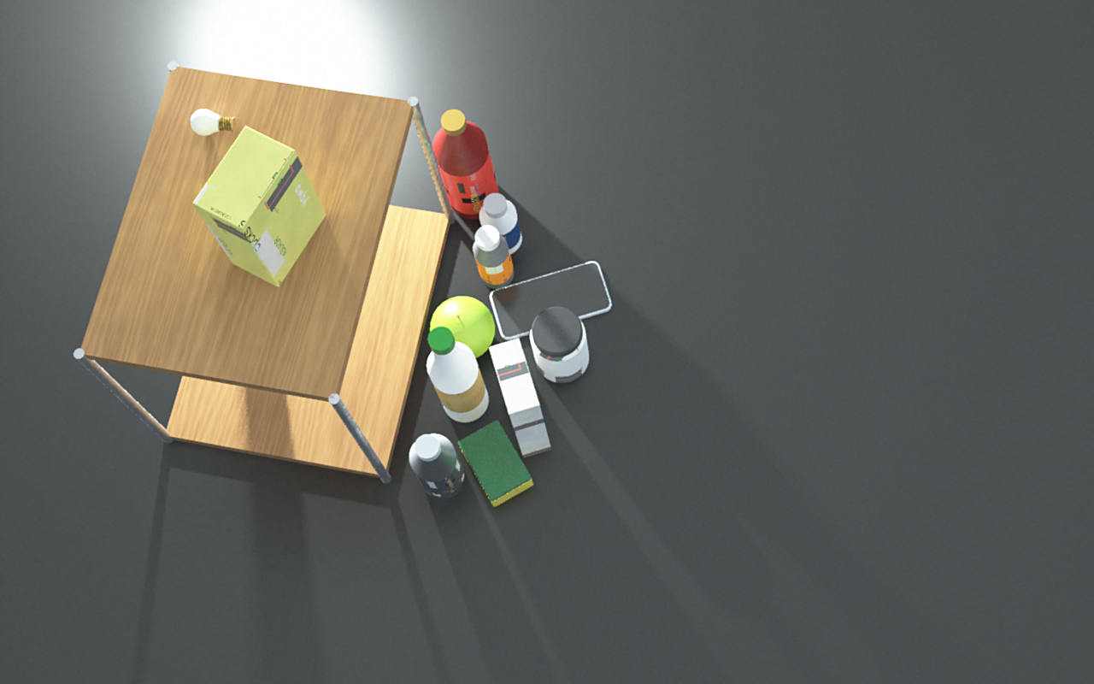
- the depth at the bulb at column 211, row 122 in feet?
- 5.9 feet.
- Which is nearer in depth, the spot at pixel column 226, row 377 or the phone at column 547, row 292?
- The spot at pixel column 226, row 377.
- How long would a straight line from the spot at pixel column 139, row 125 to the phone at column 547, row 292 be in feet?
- 2.1 feet.
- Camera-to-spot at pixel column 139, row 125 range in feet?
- 7.3 feet.
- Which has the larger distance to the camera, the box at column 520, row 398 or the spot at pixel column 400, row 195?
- The spot at pixel column 400, row 195.
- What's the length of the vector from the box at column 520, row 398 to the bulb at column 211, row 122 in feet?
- 1.6 feet.
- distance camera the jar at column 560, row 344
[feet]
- 6.3 feet.
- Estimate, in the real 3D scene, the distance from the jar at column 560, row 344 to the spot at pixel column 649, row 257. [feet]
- 0.7 feet.
